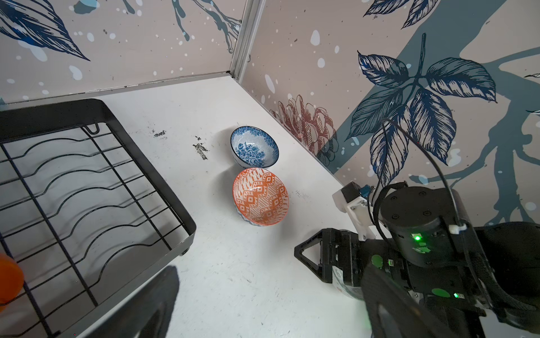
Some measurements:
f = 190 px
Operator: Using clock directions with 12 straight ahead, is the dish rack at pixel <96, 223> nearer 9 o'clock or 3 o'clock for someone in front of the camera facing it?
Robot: 3 o'clock.
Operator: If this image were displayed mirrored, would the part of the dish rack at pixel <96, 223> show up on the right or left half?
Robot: Right.
